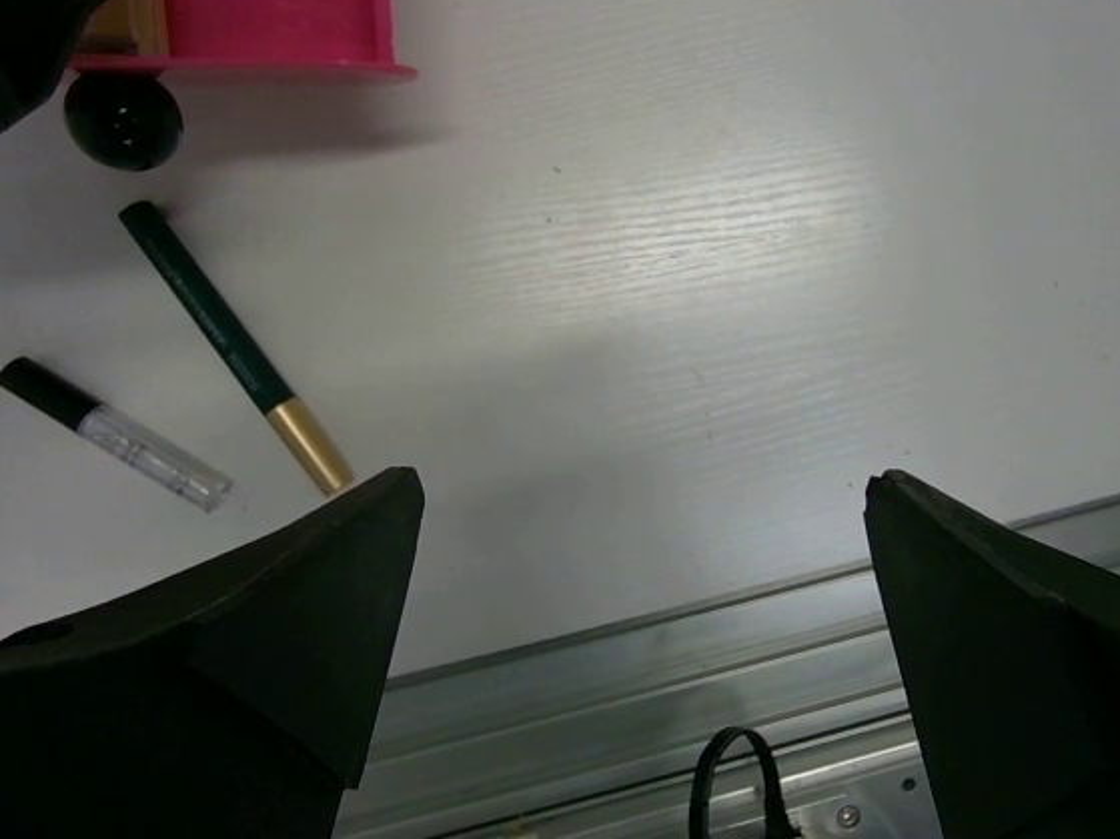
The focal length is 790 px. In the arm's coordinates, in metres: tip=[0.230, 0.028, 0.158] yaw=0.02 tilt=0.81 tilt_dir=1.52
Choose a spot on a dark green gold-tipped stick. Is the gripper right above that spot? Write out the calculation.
Dark green gold-tipped stick: pixel (223, 339)
Where the gripper would land: (613, 401)
Error right in the image ≈ -0.148 m
Error up in the image ≈ 0.027 m
Image right, in the arm's axes = (cos(yaw), sin(yaw)) = (cos(0.02), sin(0.02)) = (1.000, 0.020)
Image up, in the arm's axes = (-sin(yaw), cos(yaw)) = (-0.020, 1.000)
Move = error right × image right + error up × image up = -0.148 × (1.000, 0.020) + 0.027 × (-0.020, 1.000) = (-0.149, 0.024) m
Target = tip + move = (0.230, 0.028) + (-0.149, 0.024) = (0.081, 0.052) m
Length of the move = √((-0.149)² + 0.024²) = 0.151 m
Lined up (within 0.02 m)? 0.151 ≥ 0.02, so no
